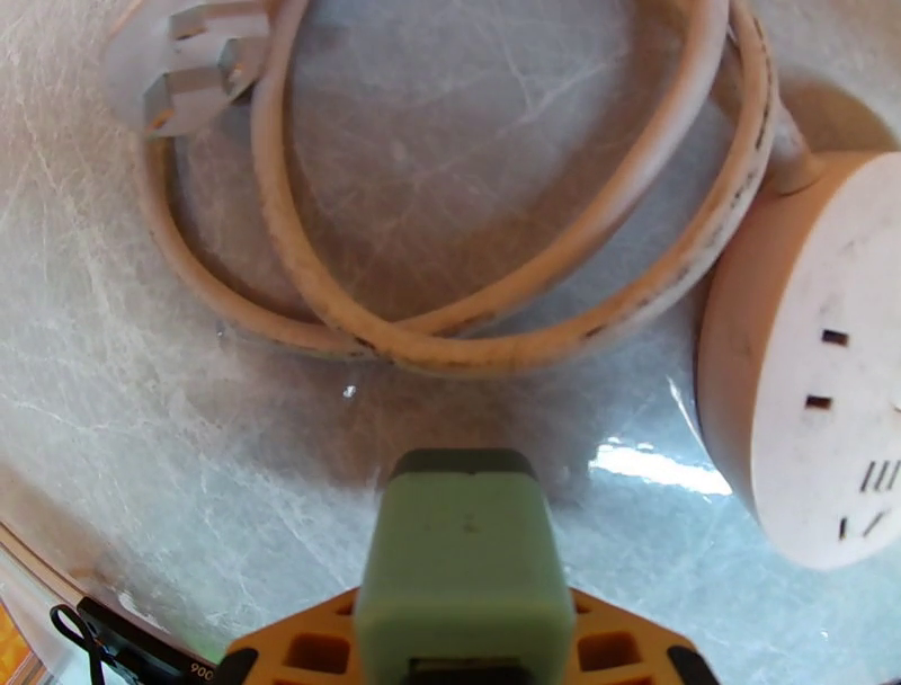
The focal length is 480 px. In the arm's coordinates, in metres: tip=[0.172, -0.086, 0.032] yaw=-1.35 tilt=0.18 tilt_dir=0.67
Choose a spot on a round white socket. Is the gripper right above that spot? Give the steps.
Round white socket: pixel (799, 355)
Where the gripper would land: (472, 522)
Offset right in the picture: about 0.057 m
Offset up in the picture: about 0.055 m
Picture right, in the arm's axes = (cos(yaw), sin(yaw)) = (cos(-1.35), sin(-1.35)) = (0.219, -0.976)
Picture up, in the arm's axes = (-sin(yaw), cos(yaw)) = (0.976, 0.219)
Move = offset right * picture right + offset up * picture up = 0.057 * (0.219, -0.976) + 0.055 * (0.976, 0.219) = (0.066, -0.044) m
Goal = tip + move = (0.172, -0.086) + (0.066, -0.044) = (0.238, -0.130) m
Length of the move = sqrt(0.066^2 + (-0.044)^2) = 0.079 m
Lined up (within 0.02 m)? 0.079 >= 0.02, so no
